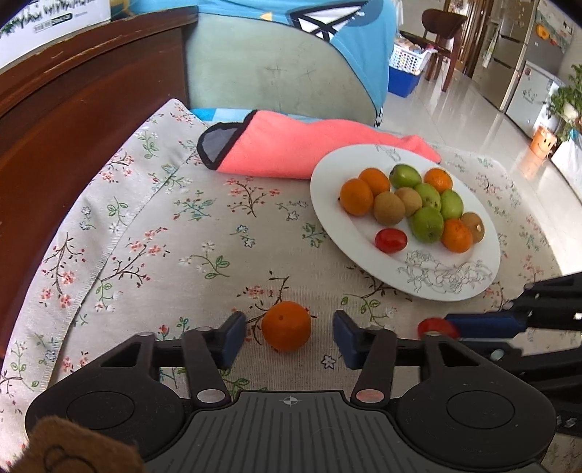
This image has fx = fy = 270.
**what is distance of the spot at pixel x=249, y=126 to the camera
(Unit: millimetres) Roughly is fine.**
Measured from the camera, the spot at pixel x=249, y=126 is 261 mm away.

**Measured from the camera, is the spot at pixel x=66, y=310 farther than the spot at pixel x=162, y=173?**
Nope.

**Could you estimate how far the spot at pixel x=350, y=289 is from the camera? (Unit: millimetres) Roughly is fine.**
From the lens, the spot at pixel x=350, y=289 is about 193 mm away.

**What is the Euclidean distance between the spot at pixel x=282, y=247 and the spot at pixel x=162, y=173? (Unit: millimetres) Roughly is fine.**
The spot at pixel x=282, y=247 and the spot at pixel x=162, y=173 sit about 156 mm from each other.

